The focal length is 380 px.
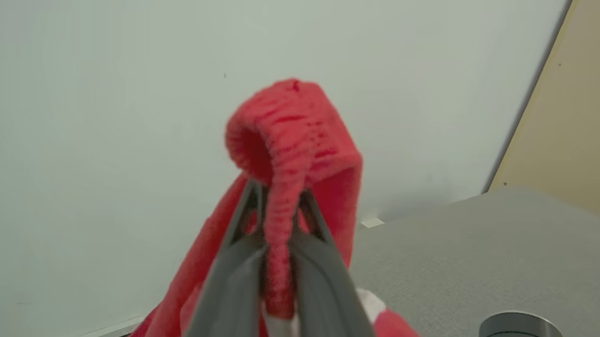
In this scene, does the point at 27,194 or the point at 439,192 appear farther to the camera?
the point at 439,192

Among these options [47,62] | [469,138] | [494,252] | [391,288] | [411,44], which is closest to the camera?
[47,62]

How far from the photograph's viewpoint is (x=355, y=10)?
788 mm

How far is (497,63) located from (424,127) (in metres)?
0.38

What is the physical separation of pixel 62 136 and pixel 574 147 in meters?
1.33

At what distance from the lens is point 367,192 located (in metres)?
1.07

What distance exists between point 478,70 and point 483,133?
304 millimetres

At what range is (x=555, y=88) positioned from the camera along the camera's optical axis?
1.20 m

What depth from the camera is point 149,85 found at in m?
0.58

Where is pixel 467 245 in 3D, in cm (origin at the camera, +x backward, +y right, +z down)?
(-75.4, 32.5, 14.9)

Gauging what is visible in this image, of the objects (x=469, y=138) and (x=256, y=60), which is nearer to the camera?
(x=256, y=60)

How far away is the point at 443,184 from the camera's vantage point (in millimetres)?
1378

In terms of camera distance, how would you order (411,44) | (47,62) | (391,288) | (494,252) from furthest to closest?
(411,44)
(494,252)
(391,288)
(47,62)

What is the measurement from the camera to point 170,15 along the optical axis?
0.55 meters

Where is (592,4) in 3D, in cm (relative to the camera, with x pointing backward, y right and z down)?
(-109.4, 84.4, -47.3)

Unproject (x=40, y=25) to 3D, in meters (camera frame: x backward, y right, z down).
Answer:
(-0.450, -0.340, -0.188)

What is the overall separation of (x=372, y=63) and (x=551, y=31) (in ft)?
3.09

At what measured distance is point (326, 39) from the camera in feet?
2.53

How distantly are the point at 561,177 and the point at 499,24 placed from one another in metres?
0.51

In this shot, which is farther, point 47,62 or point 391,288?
point 391,288

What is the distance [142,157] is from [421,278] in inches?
20.36

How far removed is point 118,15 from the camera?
0.51m

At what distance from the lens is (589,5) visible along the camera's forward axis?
1.11m
